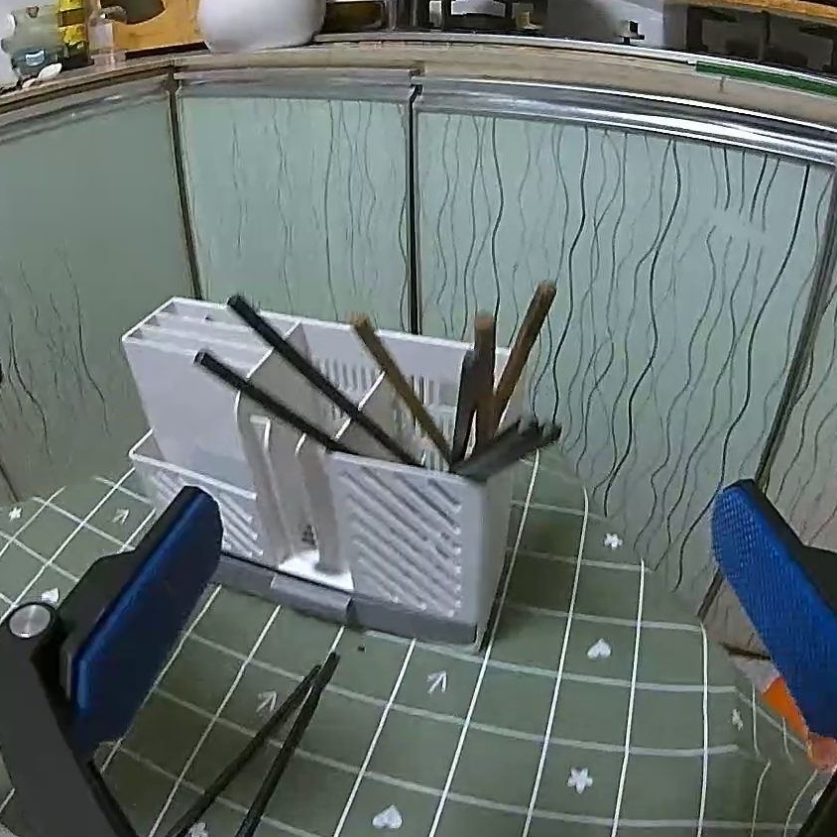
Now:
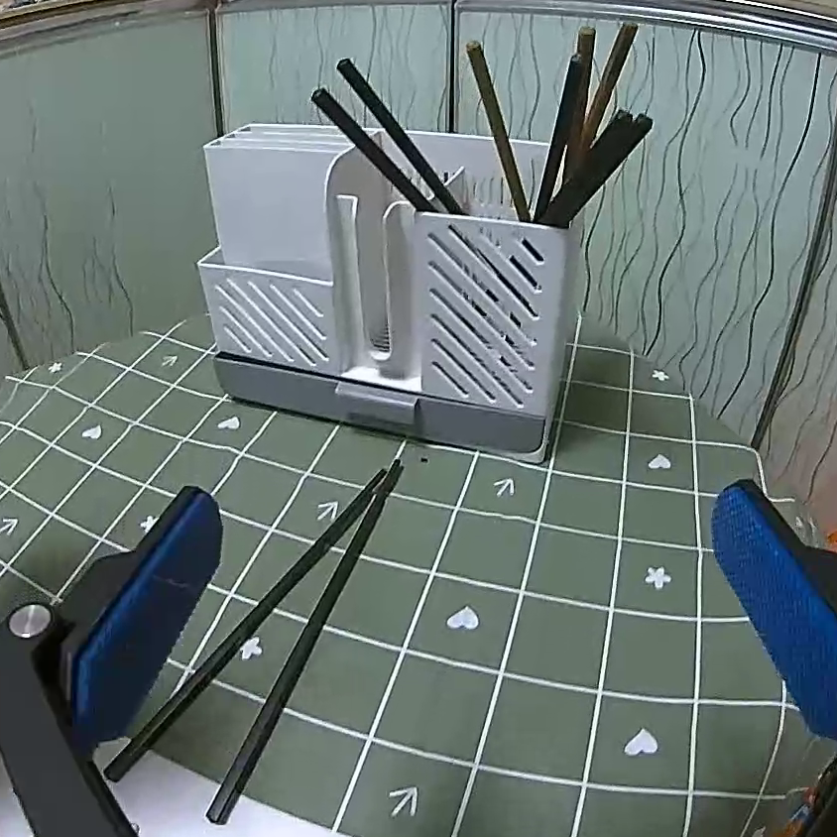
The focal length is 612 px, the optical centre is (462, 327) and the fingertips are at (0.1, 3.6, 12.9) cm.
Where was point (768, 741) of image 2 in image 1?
out of view
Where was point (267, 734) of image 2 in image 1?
out of view
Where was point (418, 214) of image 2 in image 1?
[329, 454]
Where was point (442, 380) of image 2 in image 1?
[372, 585]
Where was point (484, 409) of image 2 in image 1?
[415, 612]
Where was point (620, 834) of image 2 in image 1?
out of view
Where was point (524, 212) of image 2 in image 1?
[442, 449]
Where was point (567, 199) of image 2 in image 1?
[480, 458]
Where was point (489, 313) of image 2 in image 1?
[410, 540]
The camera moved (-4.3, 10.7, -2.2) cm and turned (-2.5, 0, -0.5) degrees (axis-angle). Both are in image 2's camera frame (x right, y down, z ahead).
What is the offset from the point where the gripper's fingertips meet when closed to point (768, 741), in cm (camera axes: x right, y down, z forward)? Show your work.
Match in image 1: out of view, so can't triangulate
Depth by eye ~ 21.5 cm
Right of the camera ~ 14.6 cm
Down from the camera ~ 19.8 cm
From the fingertips = (right, down, depth) - fingertips = (14.6, 19.8, 21.5) - (0.1, 3.6, 12.9) = (14.5, 16.2, 8.6) cm
Is that point where the fingertips would close? no
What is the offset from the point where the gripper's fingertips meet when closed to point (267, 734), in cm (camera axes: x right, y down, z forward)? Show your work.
Match in image 1: out of view, so can't triangulate
Depth by eye ~ 22.0 cm
Right of the camera ~ -8.8 cm
Down from the camera ~ 18.4 cm
From the fingertips = (right, down, depth) - fingertips = (-8.8, 18.4, 22.0) - (0.1, 3.6, 12.9) = (-8.9, 14.8, 9.1) cm
Is that point where the fingertips would close? no
